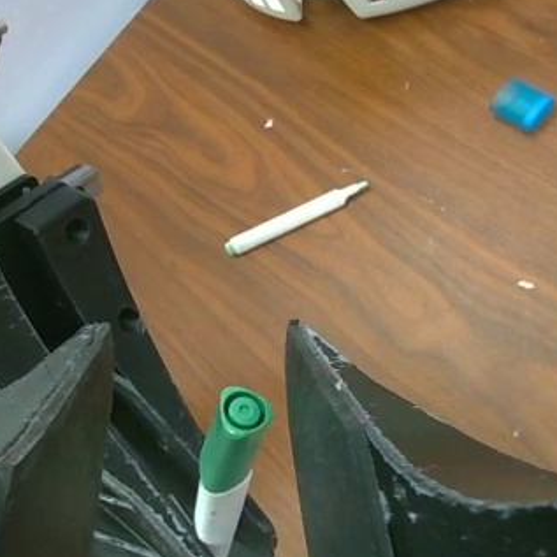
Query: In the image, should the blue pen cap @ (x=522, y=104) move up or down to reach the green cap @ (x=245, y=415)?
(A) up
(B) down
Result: B
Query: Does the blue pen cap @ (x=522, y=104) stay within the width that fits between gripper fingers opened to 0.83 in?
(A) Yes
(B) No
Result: B
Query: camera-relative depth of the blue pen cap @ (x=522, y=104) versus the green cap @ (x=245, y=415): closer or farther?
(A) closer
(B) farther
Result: B
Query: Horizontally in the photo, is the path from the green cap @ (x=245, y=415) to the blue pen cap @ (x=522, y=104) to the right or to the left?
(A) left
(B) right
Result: B
